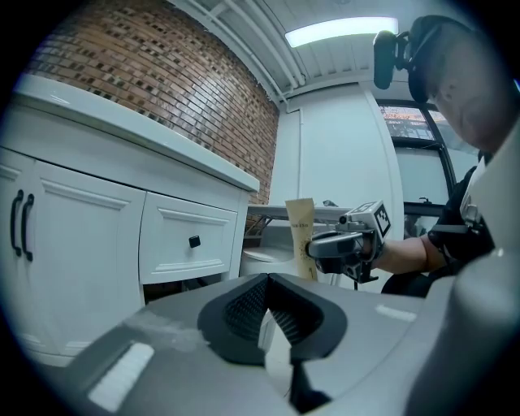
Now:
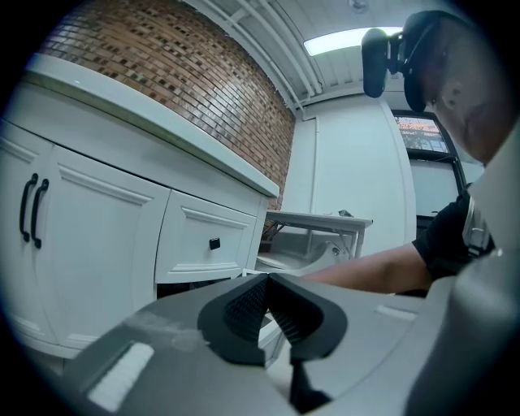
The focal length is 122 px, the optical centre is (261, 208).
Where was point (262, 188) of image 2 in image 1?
[241, 183]
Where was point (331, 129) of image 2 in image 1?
[315, 120]
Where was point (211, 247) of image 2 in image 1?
[191, 245]
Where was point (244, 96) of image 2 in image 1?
[224, 91]
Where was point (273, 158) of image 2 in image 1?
[257, 152]
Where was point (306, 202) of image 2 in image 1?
[293, 194]
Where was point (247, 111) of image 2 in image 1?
[228, 106]
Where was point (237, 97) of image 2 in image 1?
[217, 93]
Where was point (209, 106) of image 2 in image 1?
[188, 103]
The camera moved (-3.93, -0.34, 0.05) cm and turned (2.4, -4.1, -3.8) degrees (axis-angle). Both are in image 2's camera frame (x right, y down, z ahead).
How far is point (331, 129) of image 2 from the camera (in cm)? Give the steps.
In image 1: (315, 120)
Lens distortion: too large to triangulate
Estimated depth ≈ 120.3 cm
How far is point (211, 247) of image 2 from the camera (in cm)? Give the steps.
In image 1: (191, 245)
Lens distortion: too large to triangulate
Estimated depth ≈ 30.5 cm
